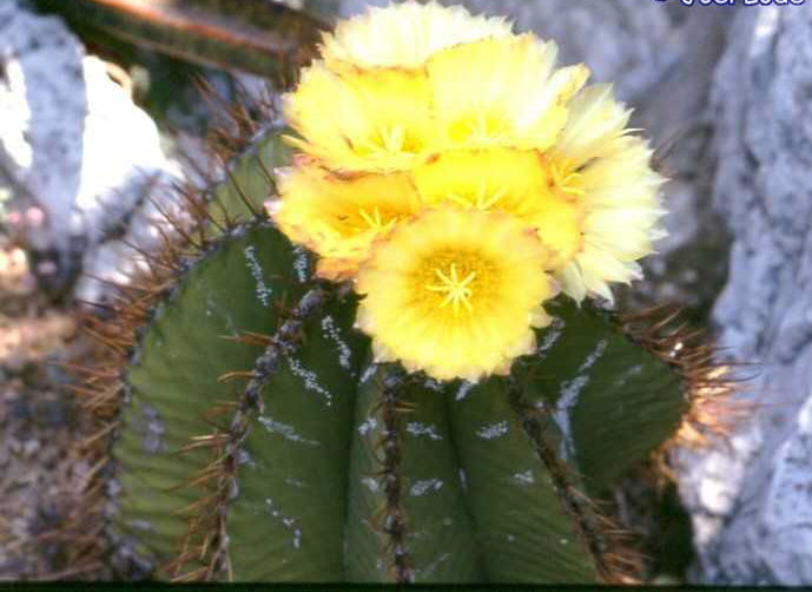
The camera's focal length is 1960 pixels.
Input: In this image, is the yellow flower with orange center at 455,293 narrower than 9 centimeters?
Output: Yes.
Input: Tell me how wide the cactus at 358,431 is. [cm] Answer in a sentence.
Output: It's about 18.3 centimeters across.
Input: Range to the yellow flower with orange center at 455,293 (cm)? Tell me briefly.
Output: About 57.1 centimeters from the camera.
